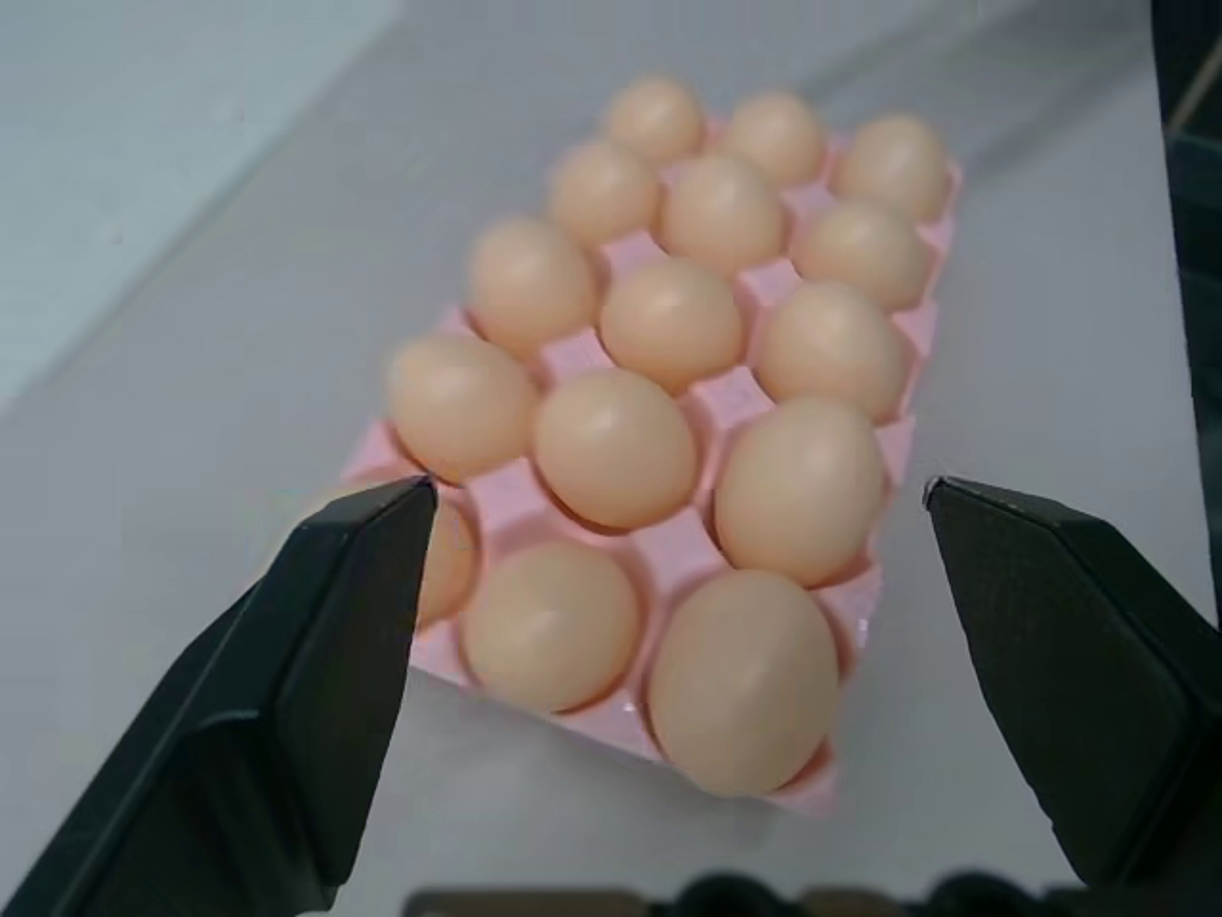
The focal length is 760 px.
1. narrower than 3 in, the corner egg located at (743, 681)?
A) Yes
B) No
A
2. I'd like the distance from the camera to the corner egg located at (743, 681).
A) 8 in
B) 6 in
B
